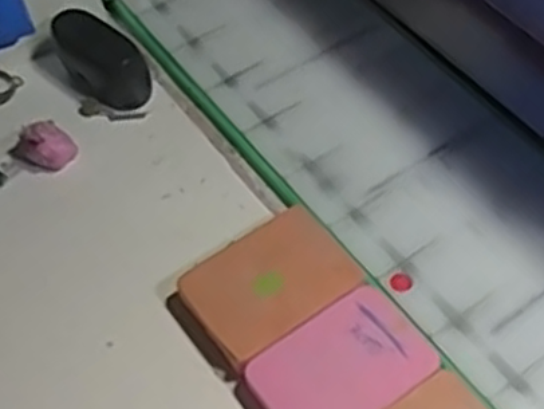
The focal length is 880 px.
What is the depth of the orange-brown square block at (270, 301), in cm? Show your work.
Opposite edges: (201, 331), (332, 236)
Physical size: about 7.3 cm
Size in pixels = sqrt((332 - 201)^2 + (331 - 236)^2) = 162 px
Distance = focal length * physical size / size in pixels = 880 * 7.3 / 162 = 39.7 cm
